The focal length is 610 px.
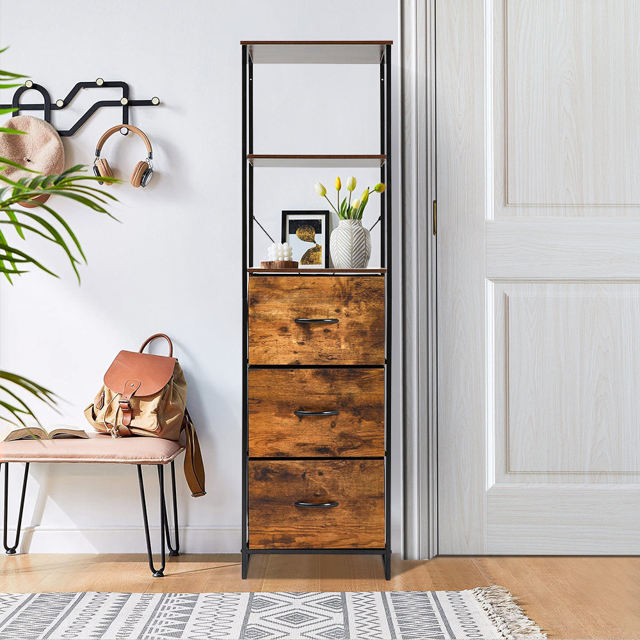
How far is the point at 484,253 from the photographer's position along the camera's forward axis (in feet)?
6.80

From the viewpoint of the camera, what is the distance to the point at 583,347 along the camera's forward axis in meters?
2.06

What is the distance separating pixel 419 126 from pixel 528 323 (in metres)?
0.77

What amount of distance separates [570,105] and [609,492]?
1319 mm

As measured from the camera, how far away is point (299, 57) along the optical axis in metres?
1.92

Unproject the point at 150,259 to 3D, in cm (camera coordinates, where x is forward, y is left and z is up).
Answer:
(211, 59, 21)

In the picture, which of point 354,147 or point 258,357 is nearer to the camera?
point 258,357

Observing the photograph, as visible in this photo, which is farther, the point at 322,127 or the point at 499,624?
the point at 322,127

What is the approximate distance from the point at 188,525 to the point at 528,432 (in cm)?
121

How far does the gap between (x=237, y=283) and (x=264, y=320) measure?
14.9 inches

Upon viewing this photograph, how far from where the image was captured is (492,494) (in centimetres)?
205

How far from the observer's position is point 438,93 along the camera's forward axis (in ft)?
6.79

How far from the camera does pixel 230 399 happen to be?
82.9 inches

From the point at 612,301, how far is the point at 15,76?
6.29ft

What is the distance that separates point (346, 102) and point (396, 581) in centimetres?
157

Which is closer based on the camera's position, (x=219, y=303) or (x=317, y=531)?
(x=317, y=531)

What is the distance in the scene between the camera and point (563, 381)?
206cm

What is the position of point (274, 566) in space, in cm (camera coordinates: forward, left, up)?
(194, 15, -79)

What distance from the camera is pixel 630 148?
207cm

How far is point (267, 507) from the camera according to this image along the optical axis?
5.79 ft

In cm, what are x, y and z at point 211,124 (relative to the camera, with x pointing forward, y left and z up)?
(210, 37, 68)
